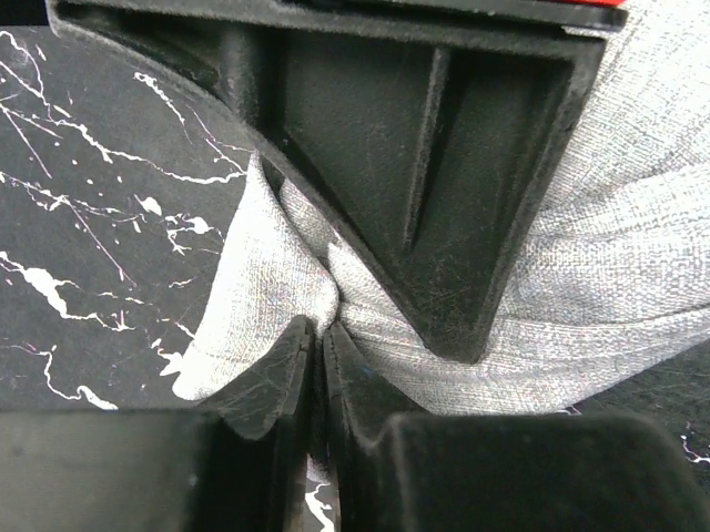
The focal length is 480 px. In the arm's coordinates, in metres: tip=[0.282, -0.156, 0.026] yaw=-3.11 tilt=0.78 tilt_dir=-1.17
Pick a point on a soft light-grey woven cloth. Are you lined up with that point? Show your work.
Soft light-grey woven cloth: pixel (660, 257)
Spot straight below the gripper: (331, 316)
Error right in the image: about 0.084 m
Error up in the image: about 0.028 m
Image right, in the arm's axes = (cos(yaw), sin(yaw)) = (cos(-3.11), sin(-3.11)) = (-1.000, -0.032)
Image up, in the arm's axes = (-sin(yaw), cos(yaw)) = (0.032, -1.000)
Move = error right * image right + error up * image up = 0.084 * (-1.000, -0.032) + 0.028 * (0.032, -1.000) = (-0.083, -0.031) m
Goal = tip + move = (0.282, -0.156) + (-0.083, -0.031) = (0.199, -0.187) m
Distance to move = sqrt((-0.083)^2 + (-0.031)^2) = 0.089 m
Lined up (within 0.02 m)? 0.089 >= 0.02, so no
